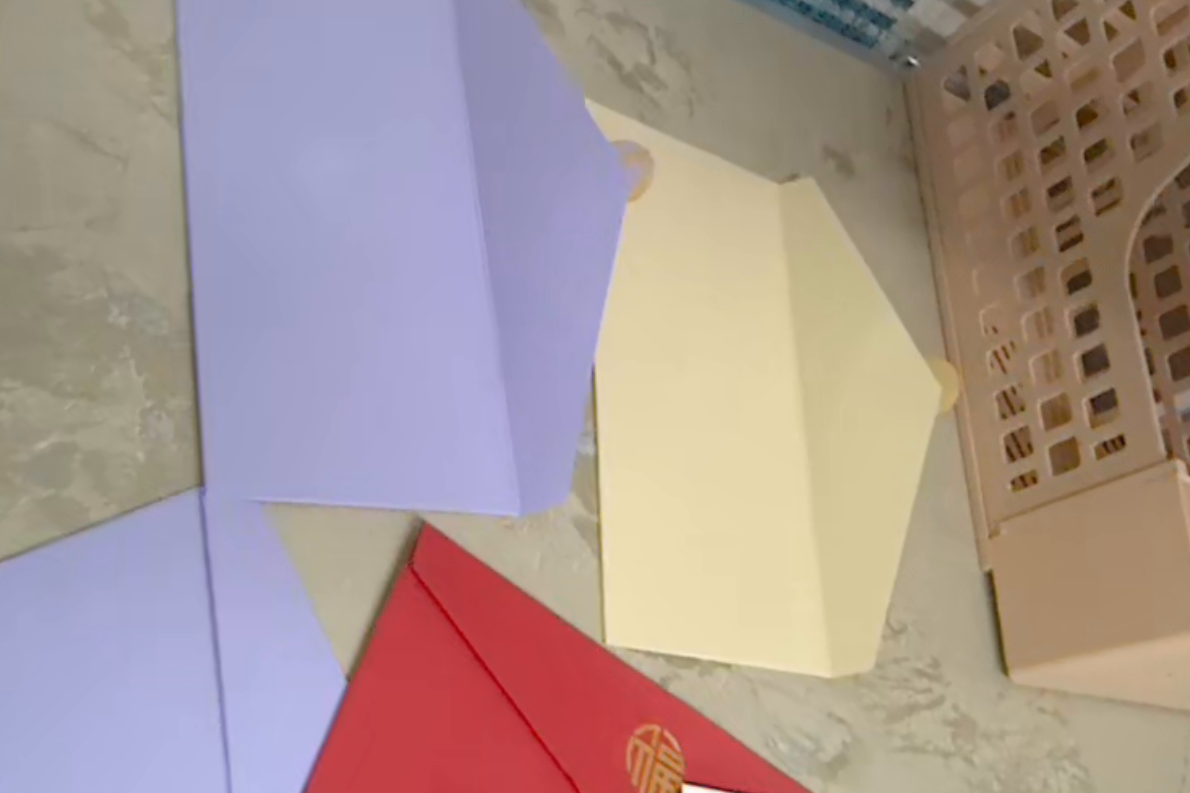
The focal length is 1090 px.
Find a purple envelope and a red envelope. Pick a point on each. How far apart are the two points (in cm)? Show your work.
Purple envelope: at (406, 185), depth ≈ 38.8 cm
Red envelope: at (503, 753), depth ≈ 34.4 cm
Offset in the image plane ≈ 18.5 cm
Depth offset = 38.8 − 34.4 = 4.4 cm
Distance = √(offset in the image plane² + depth offset²) = √(18.5² + 4.4²) = 19.0 cm
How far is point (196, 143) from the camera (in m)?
0.347
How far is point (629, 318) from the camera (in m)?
0.427
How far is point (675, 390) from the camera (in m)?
0.432
